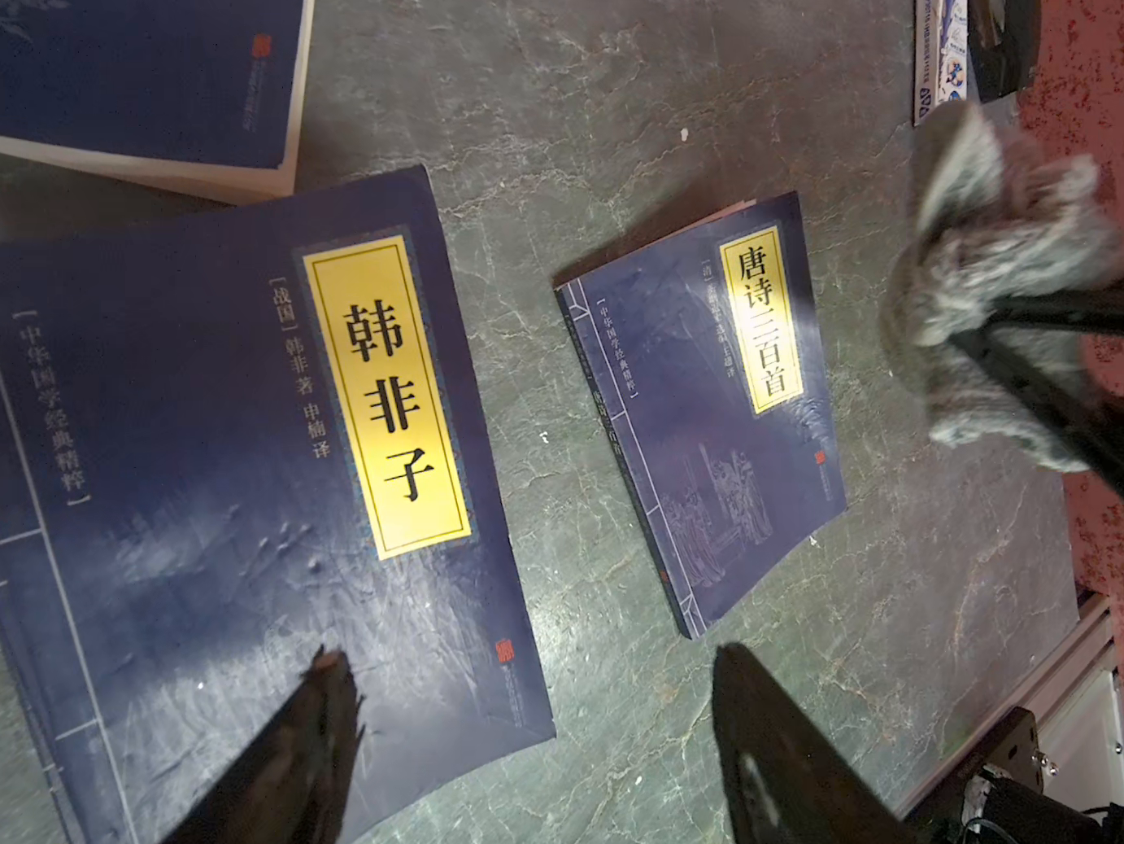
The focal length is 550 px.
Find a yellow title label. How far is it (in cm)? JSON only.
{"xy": [359, 277], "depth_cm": 16.1}
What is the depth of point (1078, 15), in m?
0.526
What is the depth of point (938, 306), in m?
0.181
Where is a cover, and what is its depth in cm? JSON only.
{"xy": [72, 13], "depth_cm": 16.5}
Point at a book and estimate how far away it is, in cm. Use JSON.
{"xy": [690, 321], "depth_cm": 28.8}
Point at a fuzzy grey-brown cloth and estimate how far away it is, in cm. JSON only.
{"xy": [1010, 227], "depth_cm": 17.2}
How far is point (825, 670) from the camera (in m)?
0.345
